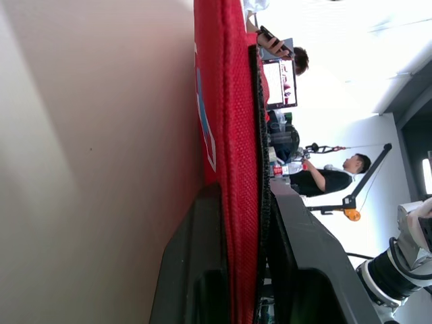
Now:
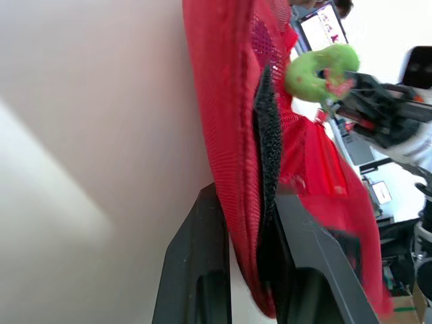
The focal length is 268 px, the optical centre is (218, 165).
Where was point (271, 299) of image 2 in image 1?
on the gripper
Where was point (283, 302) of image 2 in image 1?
on the gripper
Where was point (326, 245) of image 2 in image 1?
on the gripper
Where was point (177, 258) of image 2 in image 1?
on the gripper
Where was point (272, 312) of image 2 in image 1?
on the gripper
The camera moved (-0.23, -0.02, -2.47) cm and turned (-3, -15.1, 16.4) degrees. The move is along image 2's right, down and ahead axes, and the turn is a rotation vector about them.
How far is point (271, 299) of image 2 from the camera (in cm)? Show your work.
In image 1: it moves with the camera, so can't triangulate
Estimated depth ~ 6.9 cm
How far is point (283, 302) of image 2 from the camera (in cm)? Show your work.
In image 1: it moves with the camera, so can't triangulate
Estimated depth ~ 6.2 cm
